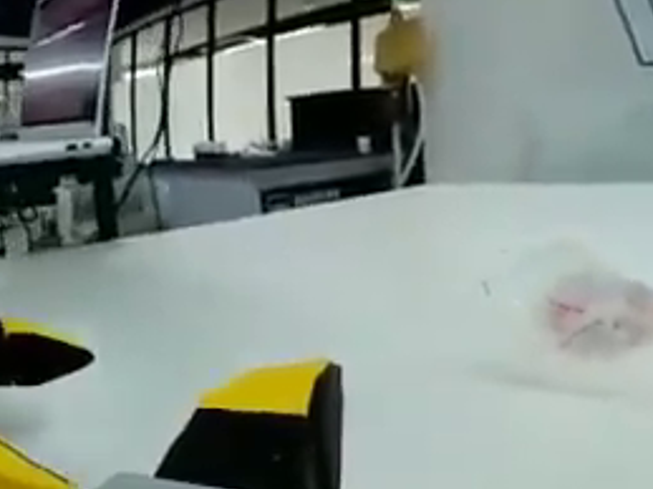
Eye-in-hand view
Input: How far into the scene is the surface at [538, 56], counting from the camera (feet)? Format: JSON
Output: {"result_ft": 8}
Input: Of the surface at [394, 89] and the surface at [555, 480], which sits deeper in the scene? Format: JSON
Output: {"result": "surface at [394, 89]"}
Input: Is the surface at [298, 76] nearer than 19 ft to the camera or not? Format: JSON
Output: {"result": true}
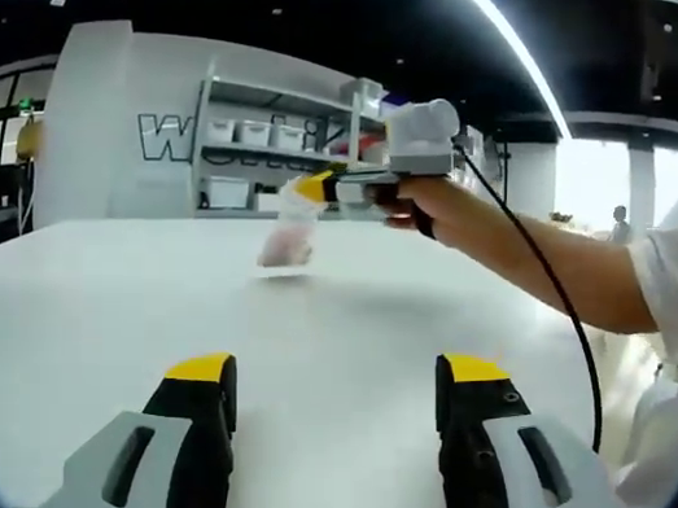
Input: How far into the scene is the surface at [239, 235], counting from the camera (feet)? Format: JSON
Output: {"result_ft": 2}
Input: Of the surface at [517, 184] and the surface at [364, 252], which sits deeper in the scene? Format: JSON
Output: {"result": "surface at [517, 184]"}
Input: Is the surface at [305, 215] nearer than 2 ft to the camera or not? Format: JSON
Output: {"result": true}
